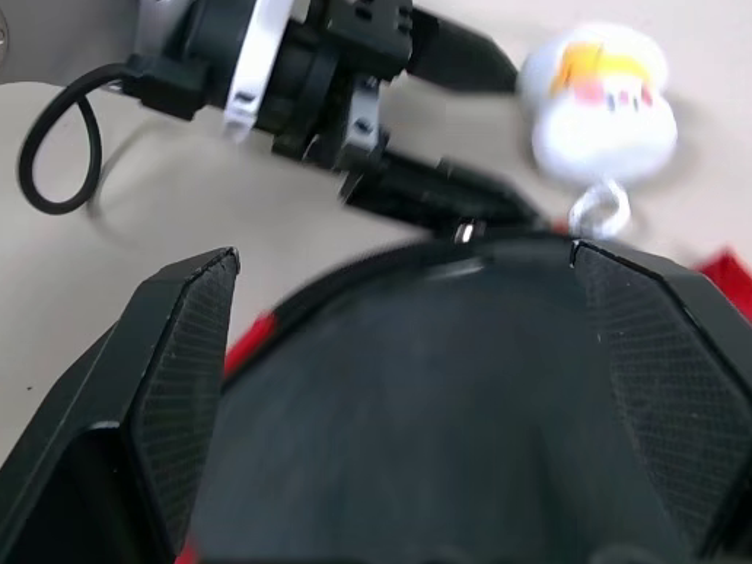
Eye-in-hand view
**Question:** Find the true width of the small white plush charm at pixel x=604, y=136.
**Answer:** 5.4 centimeters

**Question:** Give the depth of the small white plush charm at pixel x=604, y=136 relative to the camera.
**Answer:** 21.2 centimeters

